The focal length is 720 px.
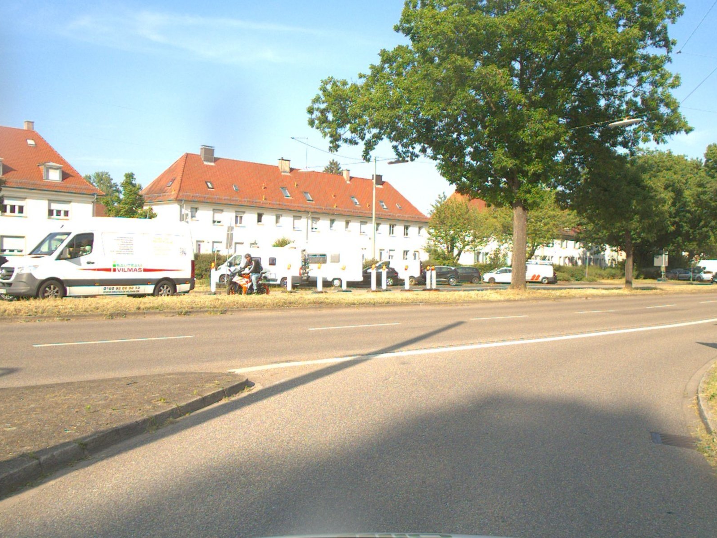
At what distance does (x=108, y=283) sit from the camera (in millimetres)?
21933

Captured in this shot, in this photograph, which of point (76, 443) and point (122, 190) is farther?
point (122, 190)

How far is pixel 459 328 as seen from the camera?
57.5ft

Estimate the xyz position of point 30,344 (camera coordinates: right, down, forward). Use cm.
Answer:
(-549, 121, 1211)

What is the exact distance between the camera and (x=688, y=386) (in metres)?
10.5

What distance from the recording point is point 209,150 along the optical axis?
2799 inches

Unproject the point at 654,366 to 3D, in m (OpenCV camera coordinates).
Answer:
(5.01, 1.57, 12.26)

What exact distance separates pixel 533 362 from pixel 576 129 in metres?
23.2

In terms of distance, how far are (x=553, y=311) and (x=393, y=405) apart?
1749 cm

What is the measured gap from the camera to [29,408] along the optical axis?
6737mm

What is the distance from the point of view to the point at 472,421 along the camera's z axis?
7346 millimetres

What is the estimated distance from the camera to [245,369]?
10.2 metres

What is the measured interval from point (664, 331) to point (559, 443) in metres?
13.8

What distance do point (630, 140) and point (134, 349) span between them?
2819 cm

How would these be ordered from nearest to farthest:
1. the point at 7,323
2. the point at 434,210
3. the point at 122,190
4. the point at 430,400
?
the point at 430,400 < the point at 7,323 < the point at 122,190 < the point at 434,210

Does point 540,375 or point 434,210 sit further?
point 434,210

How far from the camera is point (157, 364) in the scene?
10552mm

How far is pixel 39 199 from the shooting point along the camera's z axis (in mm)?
56050

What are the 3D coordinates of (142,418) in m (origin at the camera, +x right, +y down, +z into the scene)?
(-1.96, 1.29, 6.56)

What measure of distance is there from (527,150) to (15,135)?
45786mm

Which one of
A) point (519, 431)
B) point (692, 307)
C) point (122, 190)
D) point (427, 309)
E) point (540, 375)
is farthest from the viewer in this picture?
point (122, 190)

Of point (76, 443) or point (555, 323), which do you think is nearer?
point (76, 443)

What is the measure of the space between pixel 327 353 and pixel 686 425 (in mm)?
6057
